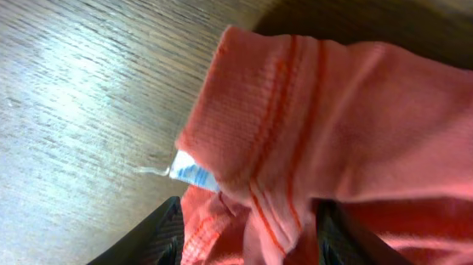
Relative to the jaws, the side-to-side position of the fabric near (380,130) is 3.8cm to the right.
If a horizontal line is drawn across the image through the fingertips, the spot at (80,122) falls above it.
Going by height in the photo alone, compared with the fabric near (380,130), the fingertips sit lower.
